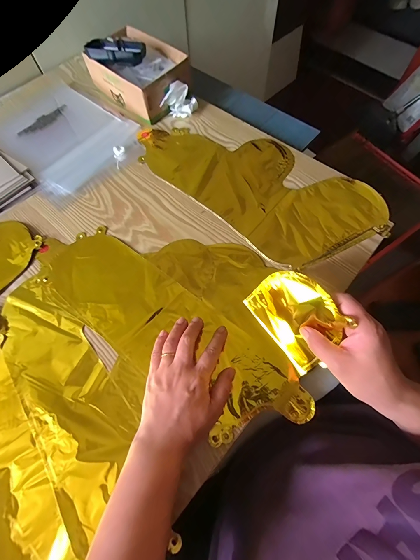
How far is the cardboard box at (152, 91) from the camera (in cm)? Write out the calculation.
Opposite edges: (82, 52), (162, 118)
Actual size: about 20.8 cm
Apparent size = sqrt((162 - 82)^2 + (118 - 52)^2) = 104 px
Focal length: about 260 px
Depth = focal length * actual size / apparent size = 260 * 20.8 / 104 = 52.0 cm
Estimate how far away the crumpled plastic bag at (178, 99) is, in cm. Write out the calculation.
Opposite edges: (169, 86), (197, 108)
Actual size: about 7.1 cm
Apparent size = sqrt((197 - 169)^2 + (108 - 86)^2) = 36 px
Depth = focal length * actual size / apparent size = 260 * 7.1 / 36 = 51.3 cm
